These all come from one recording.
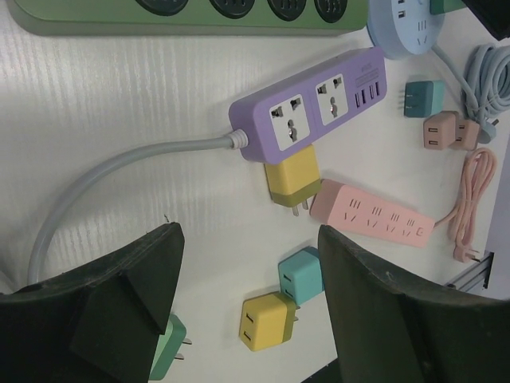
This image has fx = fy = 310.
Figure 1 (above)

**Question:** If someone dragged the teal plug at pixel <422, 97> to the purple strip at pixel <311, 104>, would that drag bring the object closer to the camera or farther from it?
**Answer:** closer

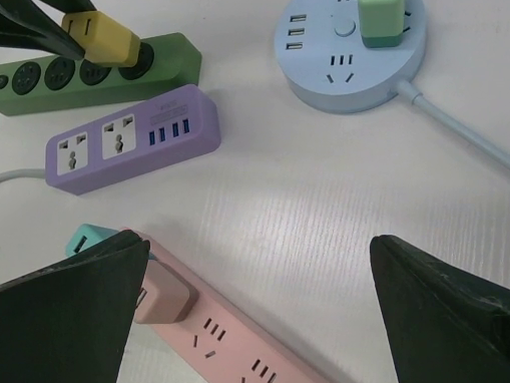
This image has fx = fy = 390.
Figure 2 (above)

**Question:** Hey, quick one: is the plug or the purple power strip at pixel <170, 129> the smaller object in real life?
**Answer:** the plug

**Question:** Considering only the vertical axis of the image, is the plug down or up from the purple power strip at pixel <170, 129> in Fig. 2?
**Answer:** up

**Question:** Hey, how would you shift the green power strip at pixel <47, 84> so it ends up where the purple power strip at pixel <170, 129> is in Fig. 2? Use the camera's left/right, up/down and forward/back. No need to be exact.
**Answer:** right by 13 centimetres, then down by 5 centimetres, then back by 7 centimetres

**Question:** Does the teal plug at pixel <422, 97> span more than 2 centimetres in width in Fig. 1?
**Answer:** yes

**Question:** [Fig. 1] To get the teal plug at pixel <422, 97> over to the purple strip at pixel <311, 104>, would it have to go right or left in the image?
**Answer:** left

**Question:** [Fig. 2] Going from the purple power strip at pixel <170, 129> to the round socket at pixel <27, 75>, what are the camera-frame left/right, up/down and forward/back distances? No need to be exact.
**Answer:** left by 16 centimetres, then up by 7 centimetres, then forward by 8 centimetres

